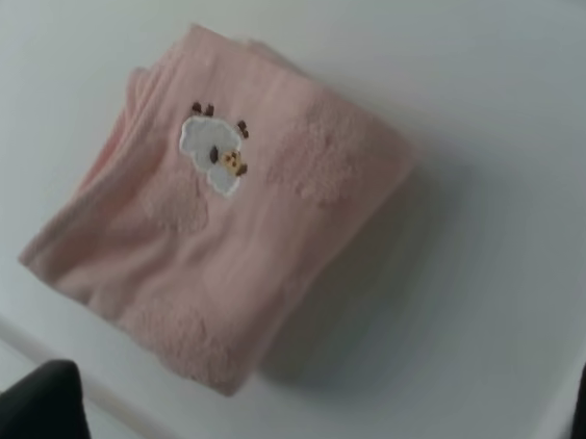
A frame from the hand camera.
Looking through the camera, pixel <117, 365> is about 326mm away.
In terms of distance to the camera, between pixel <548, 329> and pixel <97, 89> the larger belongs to pixel <97, 89>.
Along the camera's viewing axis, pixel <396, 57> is 302mm out.
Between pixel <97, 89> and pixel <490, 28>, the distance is 205mm.
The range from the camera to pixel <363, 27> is 308mm.
